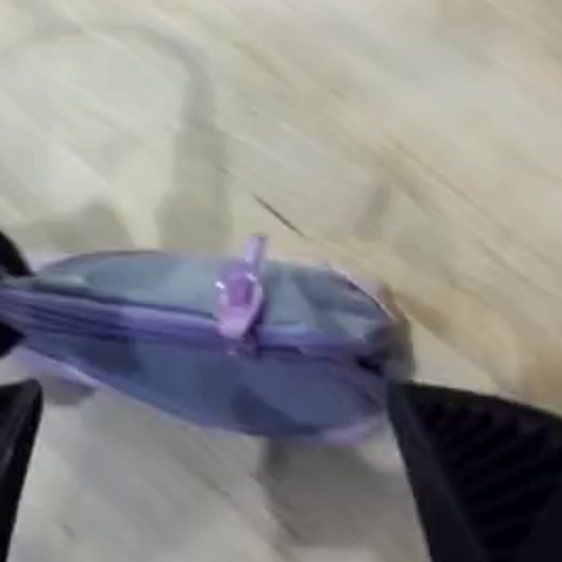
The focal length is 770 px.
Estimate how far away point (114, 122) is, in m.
0.443
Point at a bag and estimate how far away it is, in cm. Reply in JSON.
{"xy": [248, 342], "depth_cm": 29.5}
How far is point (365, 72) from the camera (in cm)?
39.7
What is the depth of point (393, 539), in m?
0.377
